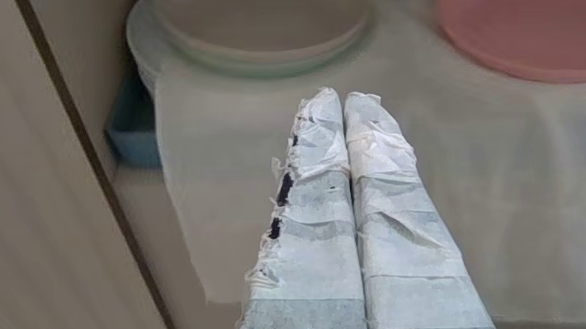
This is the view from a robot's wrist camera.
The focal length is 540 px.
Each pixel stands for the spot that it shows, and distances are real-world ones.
The distance separating pixel column 337, row 55 and pixel column 148, row 285 is roughly 296mm.
For pixel column 139, row 326 versus pixel column 257, row 187, closer to the camera is pixel column 257, row 187.
In the real scene, pixel column 336, row 72 and pixel column 227, row 169 are separated by 123mm, point to point.
In this image, the depth of pixel column 336, row 72 is roughly 454mm.
The depth at pixel column 337, row 55 is 458mm.
From where the picture was taken, pixel column 227, row 169 is about 452mm away.
